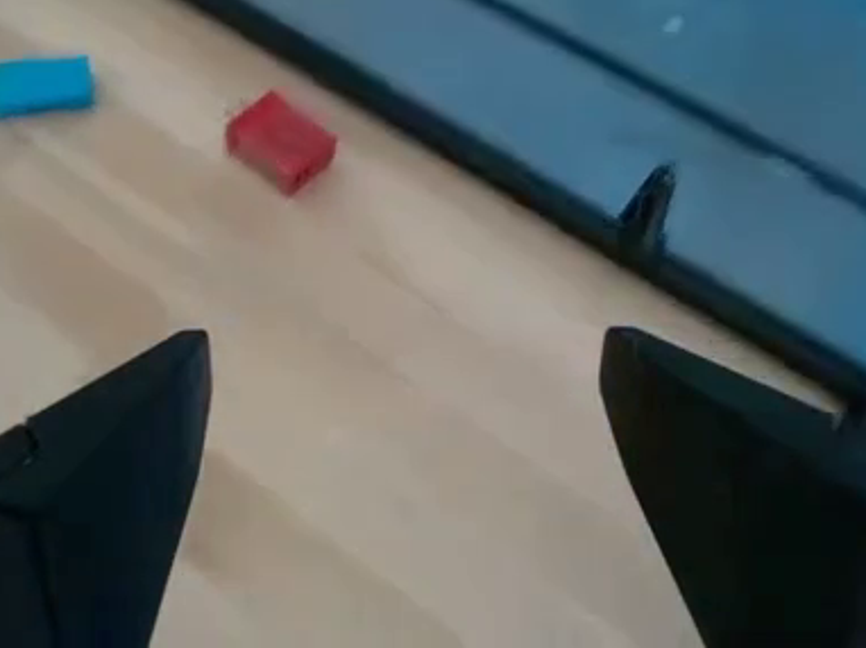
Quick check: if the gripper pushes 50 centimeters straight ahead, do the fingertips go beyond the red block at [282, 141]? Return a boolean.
true
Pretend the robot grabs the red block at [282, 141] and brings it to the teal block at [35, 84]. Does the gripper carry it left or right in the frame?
left
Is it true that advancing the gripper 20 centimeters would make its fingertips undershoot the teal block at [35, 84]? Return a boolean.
true
